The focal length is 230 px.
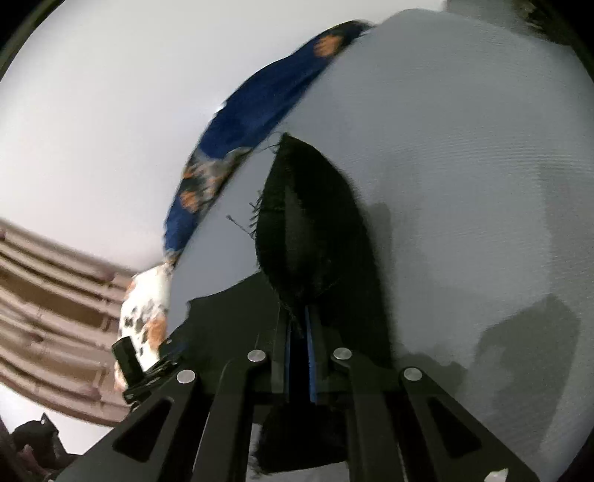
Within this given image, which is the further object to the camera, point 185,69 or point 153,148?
point 153,148

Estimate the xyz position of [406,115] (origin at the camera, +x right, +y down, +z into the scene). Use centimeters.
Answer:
(11.6, -14.2, 18.8)

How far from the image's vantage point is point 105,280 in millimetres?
1012

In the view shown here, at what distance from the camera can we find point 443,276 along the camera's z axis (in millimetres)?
134

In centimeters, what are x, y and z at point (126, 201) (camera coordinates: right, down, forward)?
(-69.0, -19.6, 72.1)

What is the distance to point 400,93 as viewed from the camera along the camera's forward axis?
0.654 feet

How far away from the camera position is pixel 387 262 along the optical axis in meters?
0.173

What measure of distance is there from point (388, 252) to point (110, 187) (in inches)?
37.51

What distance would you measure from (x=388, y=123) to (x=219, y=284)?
39.0 centimetres

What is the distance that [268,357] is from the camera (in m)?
0.078

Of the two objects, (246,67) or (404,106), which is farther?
(246,67)

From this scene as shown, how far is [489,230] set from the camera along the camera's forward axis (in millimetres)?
112

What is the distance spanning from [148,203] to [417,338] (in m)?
0.944

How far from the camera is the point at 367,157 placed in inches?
8.64

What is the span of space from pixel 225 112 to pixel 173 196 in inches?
16.85

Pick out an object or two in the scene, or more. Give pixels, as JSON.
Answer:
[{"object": "pant leg", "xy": [308, 223]}, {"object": "brown striped curtain", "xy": [48, 282]}]

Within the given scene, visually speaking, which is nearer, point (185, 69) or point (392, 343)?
point (392, 343)

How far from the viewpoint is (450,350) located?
0.114m
